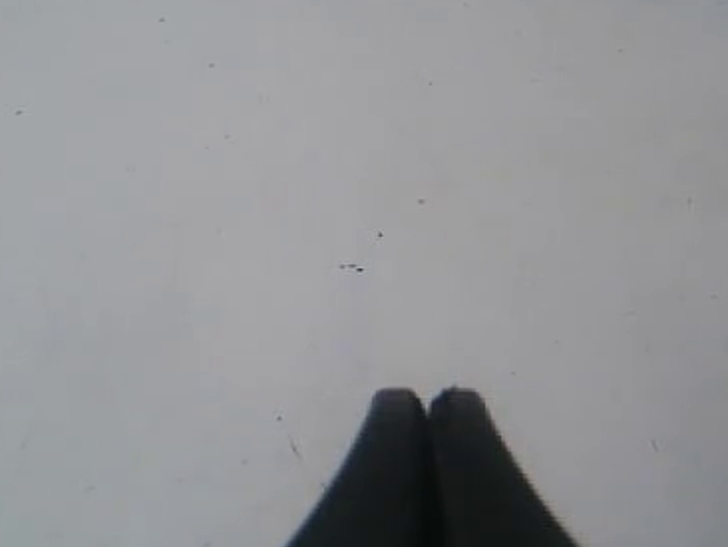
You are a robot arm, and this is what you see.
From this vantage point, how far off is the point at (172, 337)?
0.317 m
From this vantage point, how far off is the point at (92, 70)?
0.440 m
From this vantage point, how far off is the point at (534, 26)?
0.381 m
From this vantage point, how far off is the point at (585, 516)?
0.240 m
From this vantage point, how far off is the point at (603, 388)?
0.263 m
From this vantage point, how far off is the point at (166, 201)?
0.364 m
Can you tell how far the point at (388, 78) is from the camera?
0.381 m
